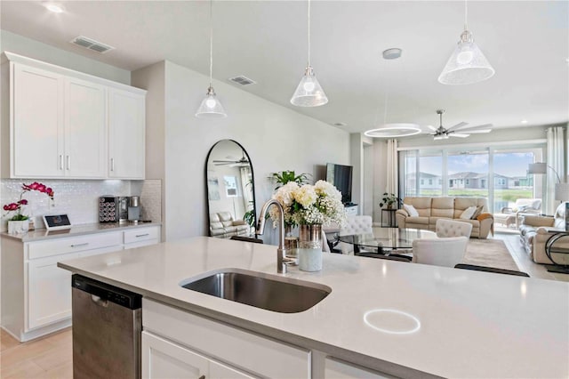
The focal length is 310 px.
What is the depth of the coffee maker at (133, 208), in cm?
378.7
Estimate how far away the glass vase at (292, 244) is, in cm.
172.4
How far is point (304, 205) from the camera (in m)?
1.581
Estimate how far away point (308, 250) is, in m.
1.604
